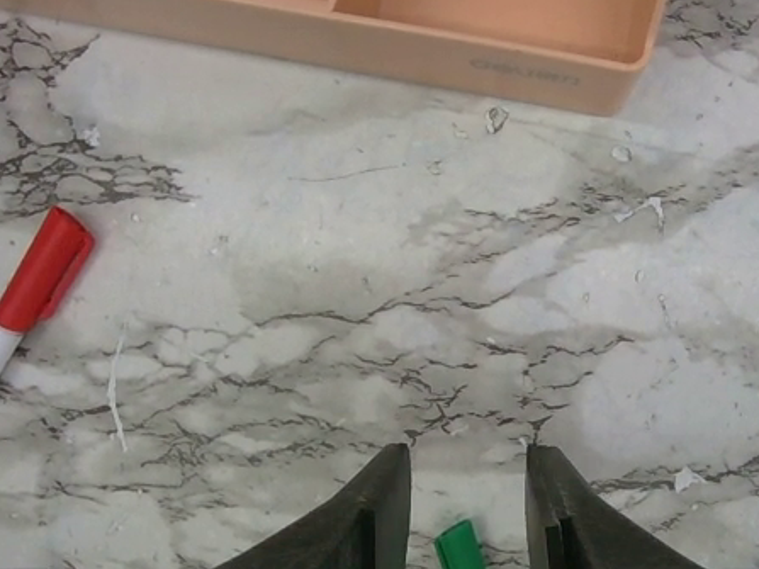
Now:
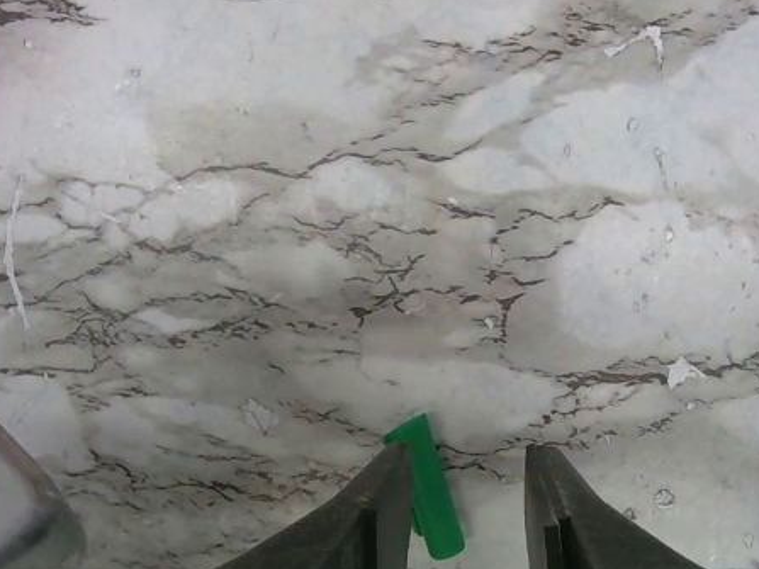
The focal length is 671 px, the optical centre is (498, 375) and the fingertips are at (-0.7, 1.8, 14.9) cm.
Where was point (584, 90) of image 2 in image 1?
[599, 249]
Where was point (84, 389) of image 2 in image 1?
[172, 502]
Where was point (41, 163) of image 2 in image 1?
[142, 314]
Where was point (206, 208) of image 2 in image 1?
[281, 348]
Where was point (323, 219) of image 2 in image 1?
[381, 357]
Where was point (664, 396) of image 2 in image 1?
[672, 499]
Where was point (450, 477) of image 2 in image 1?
out of view
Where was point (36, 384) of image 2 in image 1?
[131, 498]
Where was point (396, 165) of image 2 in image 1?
[443, 311]
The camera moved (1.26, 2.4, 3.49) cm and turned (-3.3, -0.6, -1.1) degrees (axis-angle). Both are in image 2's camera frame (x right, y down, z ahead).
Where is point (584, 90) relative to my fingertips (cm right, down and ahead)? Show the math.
Same point in image 1: (599, 249)
Lens distortion: small
Corrected for the turn = (599, 249) rotated by (3.3, 0.6, 1.1) degrees = (610, 210)
Disparity in y = 210 - 90 = 120 px
Pixels from centre = 210 - 375 = -165 px
Depth = (focal length * move down - pixels from centre * move ahead) / disparity = (671 * 2.4 - (-165) * 3.49) / 120 = (1610.4 - (-575.85)) / 120 = 2186.25 / 120 = 18.2 cm
Right of the camera = (x - centre x) * depth / focal length = (584 - 498) * 18.2 / 671 = 2.3 cm
Down from the camera = (y - centre y) * depth / focal length = (90 - 375) * 18.2 / 671 = -7.7 cm
Offset = (right, down, depth) - fingertips = (2.3, -7.7, 18.2) - (-0.7, 1.8, 14.9) = (3.0, -9.5, 3.3) cm
If I closed now, would that point be between the fingertips? no
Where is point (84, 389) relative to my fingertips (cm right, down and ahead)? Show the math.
Same point in image 1: (172, 502)
Lens distortion: small
Corrected for the turn = (172, 502) rotated by (3.3, 0.6, 1.1) degrees = (182, 456)
Disparity in x = 182 - 84 = 98 px
Pixels from centre = 182 - 498 = -316 px
Depth = (focal length * move right - pixels from centre * move ahead) / disparity = (671 * 1.26 - (-316) * 3.49) / 98 = (845.46 - (-1102.84)) / 98 = 1948.3 / 98 = 19.9 cm
Right of the camera ≈ -12.5 cm
Down from the camera ≈ 0.4 cm
Offset = (right, down, depth) - fingertips = (-12.5, 0.4, 19.9) - (-0.7, 1.8, 14.9) = (-11.8, -1.4, 5.0) cm
If I closed now, would that point be between the fingertips? no
